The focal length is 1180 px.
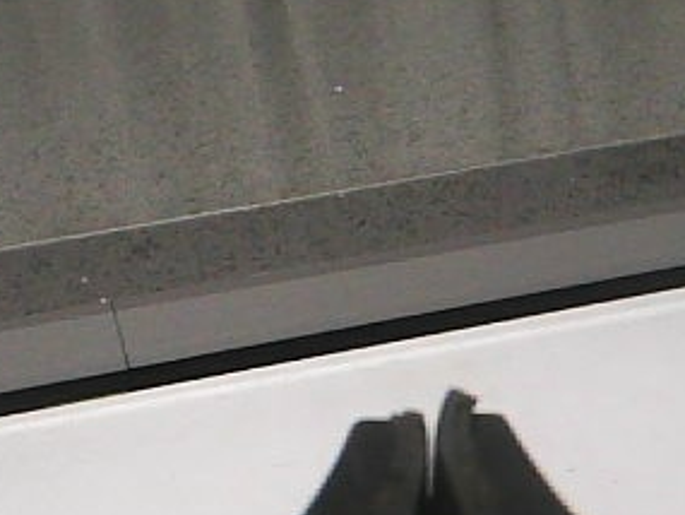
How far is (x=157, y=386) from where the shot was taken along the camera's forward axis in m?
0.650

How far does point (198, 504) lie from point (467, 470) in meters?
0.458

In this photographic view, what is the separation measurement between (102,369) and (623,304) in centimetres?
28.5

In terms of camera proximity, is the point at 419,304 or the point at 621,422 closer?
the point at 621,422

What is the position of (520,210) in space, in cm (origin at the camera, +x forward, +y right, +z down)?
(61.6, 9.4, -2.5)

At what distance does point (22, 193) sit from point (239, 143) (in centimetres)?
12.0

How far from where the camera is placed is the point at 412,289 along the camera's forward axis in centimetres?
63.8

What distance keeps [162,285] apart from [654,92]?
294mm

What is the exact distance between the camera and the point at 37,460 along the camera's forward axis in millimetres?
597

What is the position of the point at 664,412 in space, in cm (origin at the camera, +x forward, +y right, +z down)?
(55.4, 15.3, 7.4)

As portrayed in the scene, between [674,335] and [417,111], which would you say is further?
[417,111]

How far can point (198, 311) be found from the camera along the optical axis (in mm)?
629

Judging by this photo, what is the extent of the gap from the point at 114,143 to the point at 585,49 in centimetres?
29.8

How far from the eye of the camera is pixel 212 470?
568mm

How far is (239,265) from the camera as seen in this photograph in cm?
61.5

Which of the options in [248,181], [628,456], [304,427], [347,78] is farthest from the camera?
[347,78]

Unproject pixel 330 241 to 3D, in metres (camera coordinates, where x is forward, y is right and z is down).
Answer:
(0.614, -0.006, -0.008)

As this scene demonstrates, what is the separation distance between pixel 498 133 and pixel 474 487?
54.8 cm

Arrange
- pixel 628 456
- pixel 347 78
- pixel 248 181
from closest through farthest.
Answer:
pixel 628 456 < pixel 248 181 < pixel 347 78

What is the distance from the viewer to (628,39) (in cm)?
74.6

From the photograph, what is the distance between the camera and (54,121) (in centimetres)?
76.0

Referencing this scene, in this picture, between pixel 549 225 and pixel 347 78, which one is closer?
pixel 549 225

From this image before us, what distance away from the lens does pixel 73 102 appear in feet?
2.589
